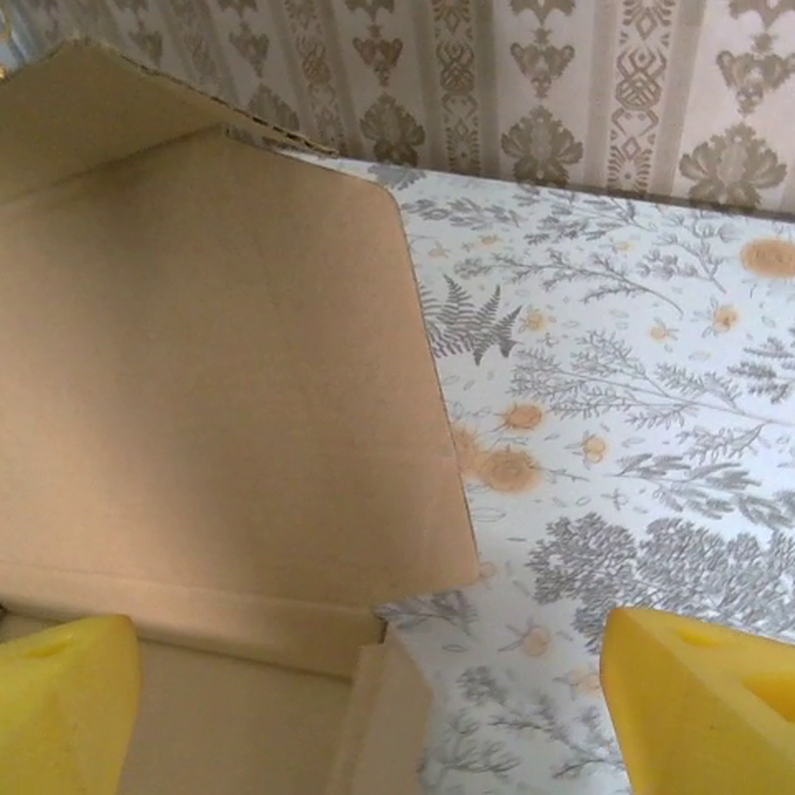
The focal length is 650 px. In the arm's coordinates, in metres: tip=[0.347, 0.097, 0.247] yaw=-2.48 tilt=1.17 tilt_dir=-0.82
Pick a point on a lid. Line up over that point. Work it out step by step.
Lid: pixel (144, 366)
Going straight down, the gripper lands: below the picture
Offset right in the picture ≈ -0.084 m
Offset up in the picture ≈ 0.116 m
Picture right, in the arm's axes = (cos(yaw), sin(yaw)) = (cos(-2.48), sin(-2.48)) = (-0.789, -0.614)
Picture up, in the arm's axes = (-sin(yaw), cos(yaw)) = (0.614, -0.789)
Move = offset right × picture right + offset up × picture up = -0.084 × (-0.789, -0.614) + 0.116 × (0.614, -0.789) = (0.138, -0.040) m
New position = tip + move = (0.347, 0.097) + (0.138, -0.040) = (0.485, 0.057) m
Length of the move = √(0.138² + (-0.040)²) = 0.144 m
Already lined up (within 0.02 m)? 0.144 ≥ 0.02, so no
